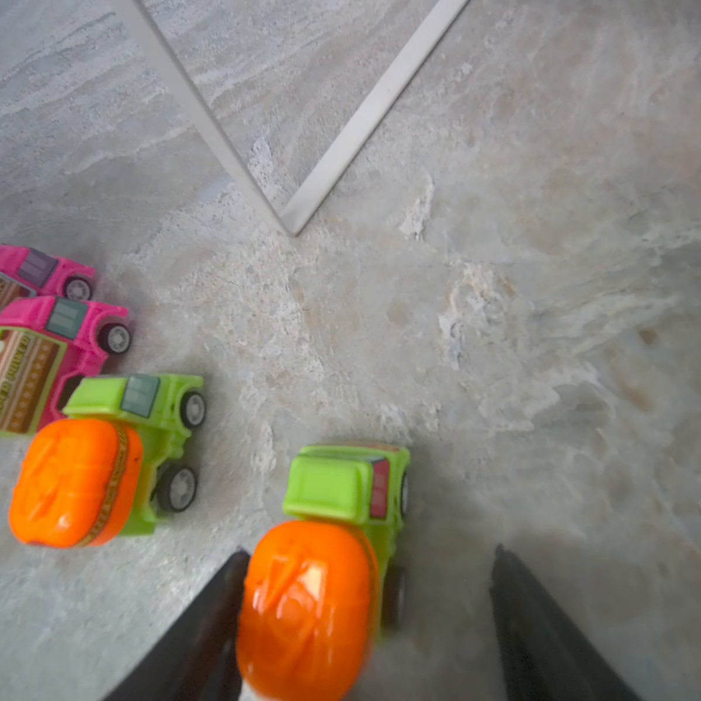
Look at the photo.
With the camera turned upside down around its lens axis, which side of the green car at (350,478) would the pink-and-teal car at (49,276) be on, left or right?
1) left
2) right
=> 2) right
If someone wants the gripper to touch the pink-and-green car at (49,342), which way, left or right, should they move it in the camera's view?
1) left
2) right
=> 1) left
Moving a pointer leftward across the image, is the green car at (350,478) reached after the pink-and-green car at (49,342)?
1) yes
2) no
=> 2) no
In photo terms, if a rope tied to the pink-and-teal car at (49,276) is pulled rightwards, does the pink-and-teal car at (49,276) move away from the centre or toward the centre?
1) toward the centre
2) away from the centre
=> 1) toward the centre
Sliding a ruler held flat across the picture from its top edge downward, which of the pink-and-teal car at (49,276) or the green car at (350,478) does the ruler reach first?
1) the green car
2) the pink-and-teal car
=> 2) the pink-and-teal car
